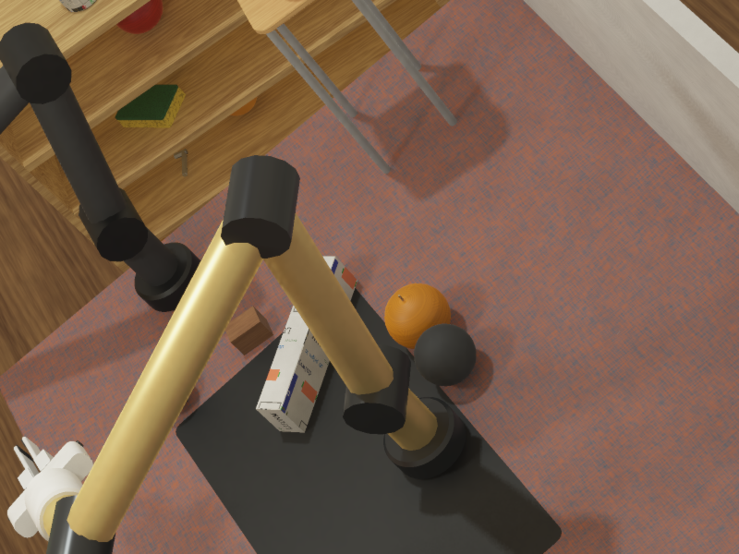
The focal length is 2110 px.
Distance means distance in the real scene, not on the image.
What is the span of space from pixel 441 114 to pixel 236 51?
0.916 metres

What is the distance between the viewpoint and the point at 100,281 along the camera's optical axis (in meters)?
3.818

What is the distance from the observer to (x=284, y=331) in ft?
7.734

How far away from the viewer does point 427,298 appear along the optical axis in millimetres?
2272

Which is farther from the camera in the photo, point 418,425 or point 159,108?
point 159,108

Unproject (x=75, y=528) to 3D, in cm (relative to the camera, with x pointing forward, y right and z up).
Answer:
(202.6, -28.2, -24.1)

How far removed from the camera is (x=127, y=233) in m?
2.444

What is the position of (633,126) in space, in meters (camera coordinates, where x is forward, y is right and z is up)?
(2.341, 0.292, 0.166)

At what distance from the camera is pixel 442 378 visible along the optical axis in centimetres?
222.8

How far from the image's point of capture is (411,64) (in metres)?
2.399

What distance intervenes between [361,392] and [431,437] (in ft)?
0.397

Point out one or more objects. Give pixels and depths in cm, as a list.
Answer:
- block (248, 331): 242.3 cm

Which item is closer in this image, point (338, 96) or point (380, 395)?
point (380, 395)

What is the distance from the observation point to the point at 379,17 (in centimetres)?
248.7

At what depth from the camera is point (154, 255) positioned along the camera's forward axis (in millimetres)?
2497

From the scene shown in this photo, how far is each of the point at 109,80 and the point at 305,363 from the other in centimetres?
102.0

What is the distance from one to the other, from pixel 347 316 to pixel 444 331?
23.0 cm

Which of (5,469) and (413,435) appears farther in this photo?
(5,469)
